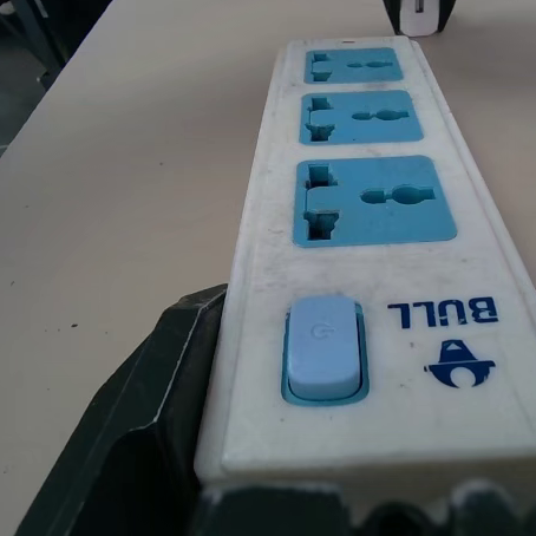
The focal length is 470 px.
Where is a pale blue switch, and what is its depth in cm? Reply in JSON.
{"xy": [324, 363], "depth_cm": 6.9}
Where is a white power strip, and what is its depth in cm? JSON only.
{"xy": [465, 392], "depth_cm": 6.8}
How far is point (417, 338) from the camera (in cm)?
7.5
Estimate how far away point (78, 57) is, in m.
0.29
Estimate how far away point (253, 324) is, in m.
0.08
